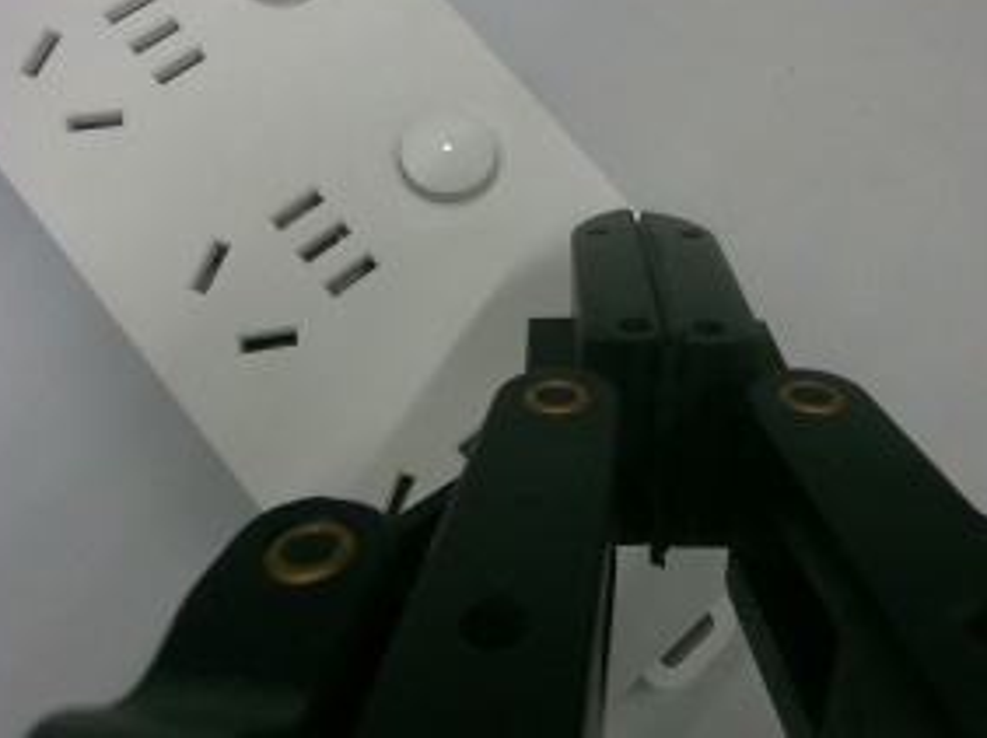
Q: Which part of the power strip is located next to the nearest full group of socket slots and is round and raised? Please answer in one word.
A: Button
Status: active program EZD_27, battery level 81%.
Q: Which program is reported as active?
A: EZD_27
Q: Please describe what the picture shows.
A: The picture shows a dark robotic gripper with its fingers closed above a white power strip that has slotted sockets and round buttons, resting on a plain pale surface.
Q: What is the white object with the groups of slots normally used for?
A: It is normally used to supply electrical power to several plugged-in devices.
